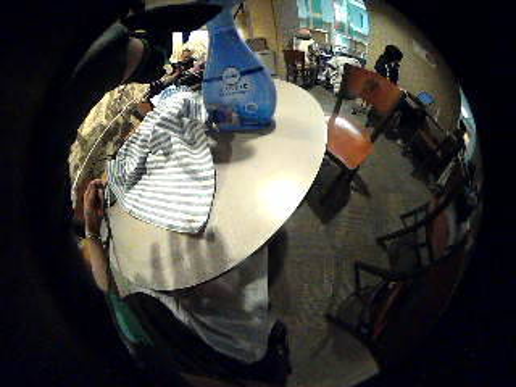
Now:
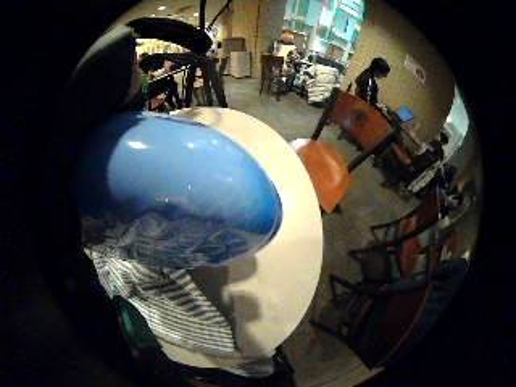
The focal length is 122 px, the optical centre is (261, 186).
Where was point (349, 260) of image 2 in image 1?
[376, 249]
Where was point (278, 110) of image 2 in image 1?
hidden
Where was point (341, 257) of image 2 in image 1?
[368, 244]
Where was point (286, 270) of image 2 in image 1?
[287, 135]
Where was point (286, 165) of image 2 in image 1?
[293, 92]
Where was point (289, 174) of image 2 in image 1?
[295, 95]
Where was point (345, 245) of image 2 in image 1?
[373, 232]
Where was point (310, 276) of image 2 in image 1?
[314, 142]
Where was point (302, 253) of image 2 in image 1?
[304, 127]
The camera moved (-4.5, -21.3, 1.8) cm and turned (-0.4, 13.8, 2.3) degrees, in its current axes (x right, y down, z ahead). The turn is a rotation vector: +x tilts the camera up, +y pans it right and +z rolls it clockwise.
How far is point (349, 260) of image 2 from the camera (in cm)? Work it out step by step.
In image 1: (376, 249)
Lens distortion: too large to triangulate
Depth ≈ 83.4 cm
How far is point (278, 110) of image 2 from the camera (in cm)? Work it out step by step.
In image 1: hidden, so can't triangulate
Depth ≈ 185.6 cm
